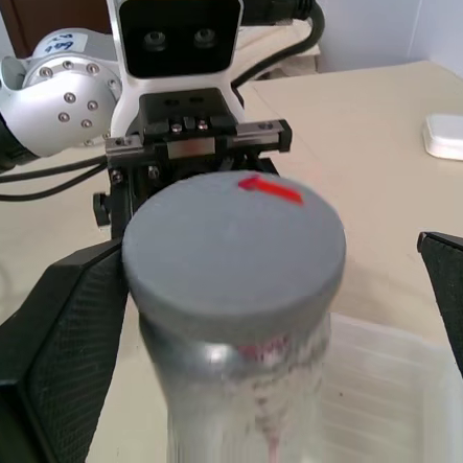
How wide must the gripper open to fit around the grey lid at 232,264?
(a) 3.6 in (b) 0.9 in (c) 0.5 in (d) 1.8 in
d
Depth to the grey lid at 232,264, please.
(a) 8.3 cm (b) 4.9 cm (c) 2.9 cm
a
